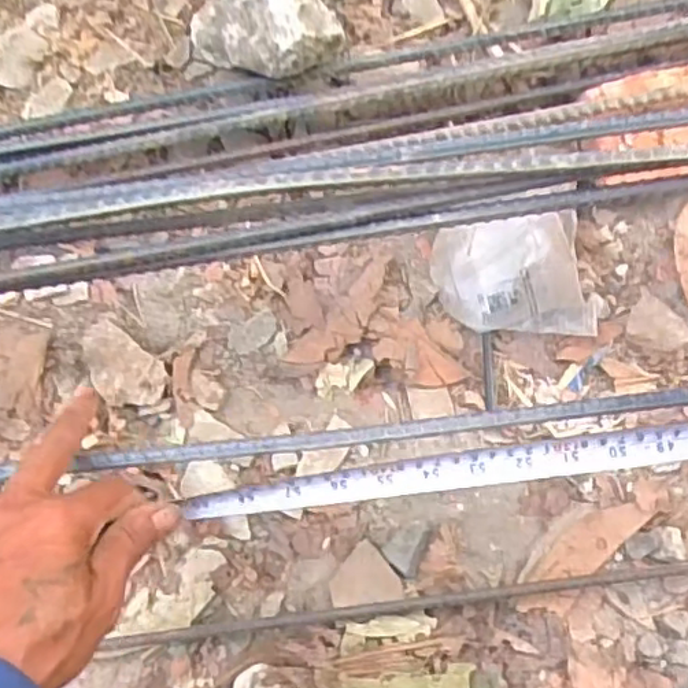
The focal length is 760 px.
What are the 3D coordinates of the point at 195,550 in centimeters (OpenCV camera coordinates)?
(-10.6, 14.9, 54.8)

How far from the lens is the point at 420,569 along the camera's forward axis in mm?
537

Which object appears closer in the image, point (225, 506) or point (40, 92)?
point (225, 506)

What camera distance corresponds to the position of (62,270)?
0.43m

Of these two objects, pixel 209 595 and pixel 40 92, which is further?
pixel 40 92

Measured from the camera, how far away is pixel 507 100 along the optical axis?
0.57 m

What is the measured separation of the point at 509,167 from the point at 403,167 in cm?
5.6

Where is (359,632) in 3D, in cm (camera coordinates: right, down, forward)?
(1.1, 20.1, 52.1)

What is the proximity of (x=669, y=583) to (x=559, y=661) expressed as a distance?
9.7cm

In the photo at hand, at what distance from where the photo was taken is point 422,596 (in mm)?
525

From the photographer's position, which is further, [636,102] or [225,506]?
[636,102]

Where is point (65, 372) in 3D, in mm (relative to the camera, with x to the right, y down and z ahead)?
(-203, 21, 570)

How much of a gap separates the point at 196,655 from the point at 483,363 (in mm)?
293

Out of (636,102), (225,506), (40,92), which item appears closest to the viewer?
(225,506)

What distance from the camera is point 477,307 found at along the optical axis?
56.0cm

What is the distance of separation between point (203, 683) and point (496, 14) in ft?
1.78

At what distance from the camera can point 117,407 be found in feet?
1.84

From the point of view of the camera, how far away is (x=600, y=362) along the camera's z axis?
551 mm

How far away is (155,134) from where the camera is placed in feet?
1.82

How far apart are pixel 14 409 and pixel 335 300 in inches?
9.56

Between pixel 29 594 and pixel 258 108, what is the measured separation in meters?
0.36

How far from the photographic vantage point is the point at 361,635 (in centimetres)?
52.1

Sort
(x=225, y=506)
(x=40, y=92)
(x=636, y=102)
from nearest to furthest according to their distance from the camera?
(x=225, y=506) < (x=636, y=102) < (x=40, y=92)
